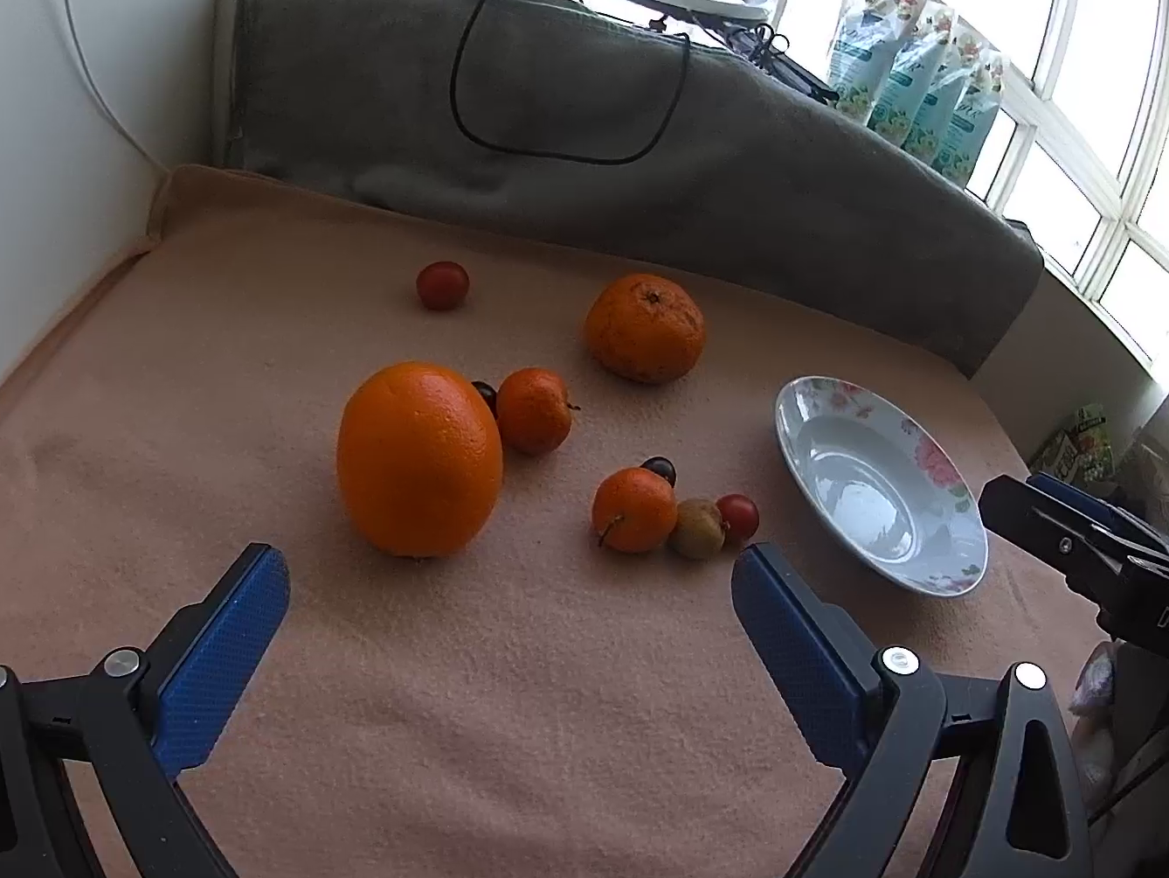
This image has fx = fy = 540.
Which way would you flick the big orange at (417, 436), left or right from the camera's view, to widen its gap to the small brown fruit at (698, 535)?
left

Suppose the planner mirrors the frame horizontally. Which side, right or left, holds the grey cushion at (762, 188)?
left

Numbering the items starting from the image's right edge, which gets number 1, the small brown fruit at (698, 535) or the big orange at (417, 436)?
the small brown fruit

